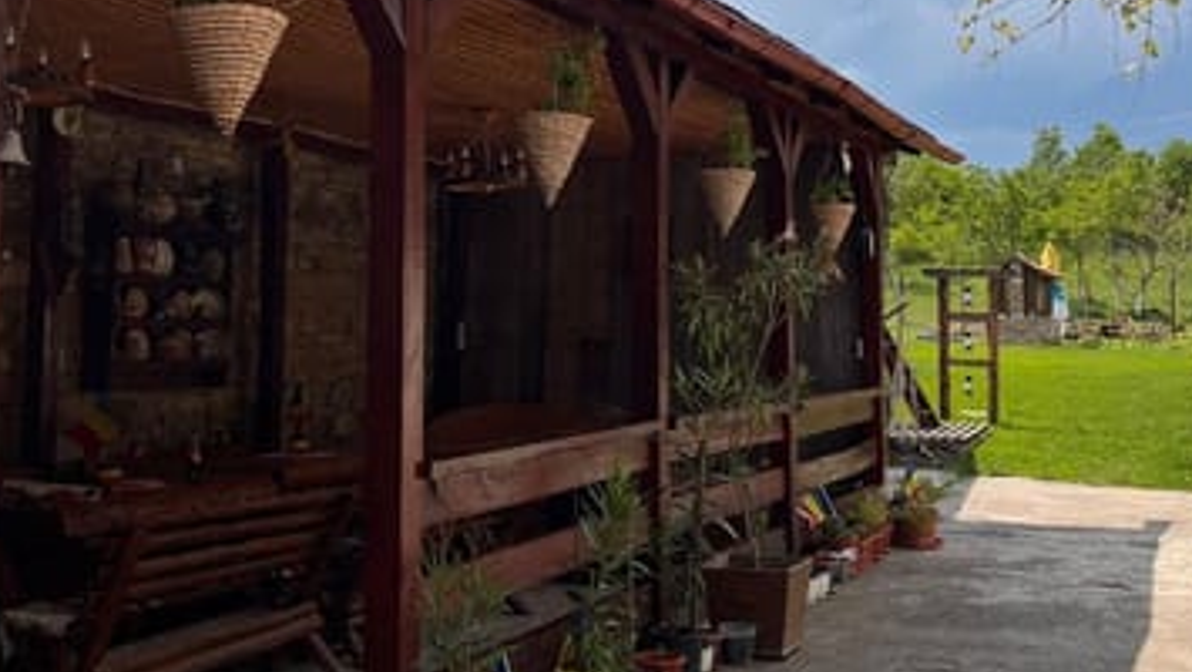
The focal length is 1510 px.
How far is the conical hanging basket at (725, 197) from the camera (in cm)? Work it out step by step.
Edge pixels: (723, 165), (723, 239)
Real size ≈ 32.3 cm
Size in the image = 239 - 165 = 74 px
Distance = focal length × real size / size in the image = 1510 × 32.3 / 74 = 659.1 cm
